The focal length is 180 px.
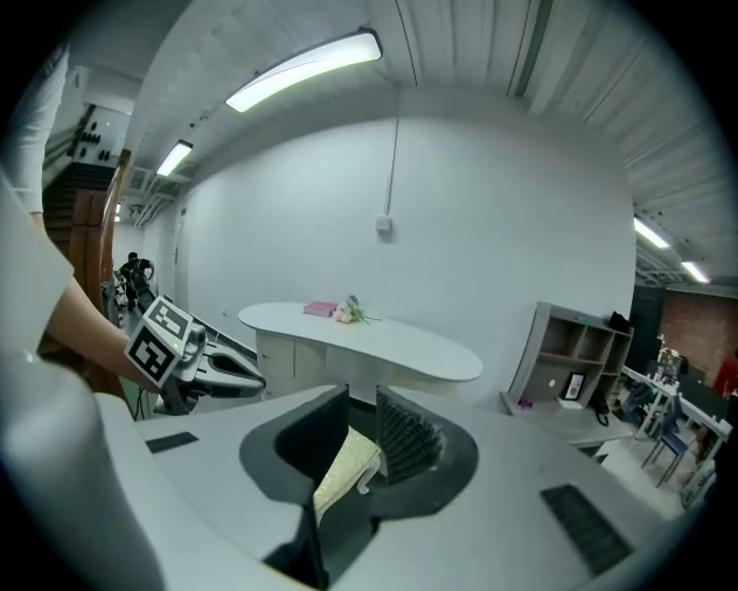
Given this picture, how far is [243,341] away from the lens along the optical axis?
5.131 feet

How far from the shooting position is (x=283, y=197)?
125.9 centimetres

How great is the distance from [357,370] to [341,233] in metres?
0.958

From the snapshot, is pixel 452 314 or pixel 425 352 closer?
pixel 425 352

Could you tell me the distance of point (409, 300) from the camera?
1.048 meters

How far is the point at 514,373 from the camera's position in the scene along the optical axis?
871mm

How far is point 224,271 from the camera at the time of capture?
1.574m

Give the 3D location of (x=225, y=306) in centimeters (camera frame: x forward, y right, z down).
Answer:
(161.5, -156.2, 11.6)

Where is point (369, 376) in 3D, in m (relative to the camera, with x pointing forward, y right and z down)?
(1.166, 0.005, 0.567)

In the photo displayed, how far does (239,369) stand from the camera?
0.733 ft

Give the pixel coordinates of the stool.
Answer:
(342, 468)

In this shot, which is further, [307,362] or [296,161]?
[296,161]

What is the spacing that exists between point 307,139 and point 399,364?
1.757 meters

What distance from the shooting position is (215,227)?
1601mm

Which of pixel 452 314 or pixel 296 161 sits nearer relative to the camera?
pixel 452 314

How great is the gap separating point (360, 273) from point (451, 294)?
57.1 centimetres

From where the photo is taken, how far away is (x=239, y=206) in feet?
4.713

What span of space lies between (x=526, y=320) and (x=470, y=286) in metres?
0.412
